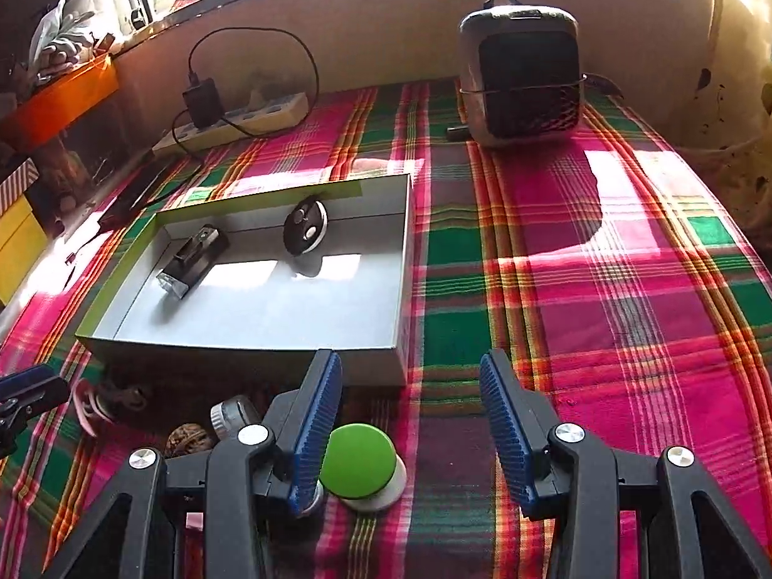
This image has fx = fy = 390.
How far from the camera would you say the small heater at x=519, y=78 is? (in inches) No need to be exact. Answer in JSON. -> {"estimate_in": 12}
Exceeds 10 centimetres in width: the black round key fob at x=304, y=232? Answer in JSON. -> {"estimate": false}
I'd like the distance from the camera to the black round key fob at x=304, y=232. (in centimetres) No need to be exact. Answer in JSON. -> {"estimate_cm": 27}
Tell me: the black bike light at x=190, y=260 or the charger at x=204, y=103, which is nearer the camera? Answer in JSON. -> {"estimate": "black bike light"}
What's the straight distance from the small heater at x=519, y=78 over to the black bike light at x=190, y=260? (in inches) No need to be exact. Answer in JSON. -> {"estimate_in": 12}
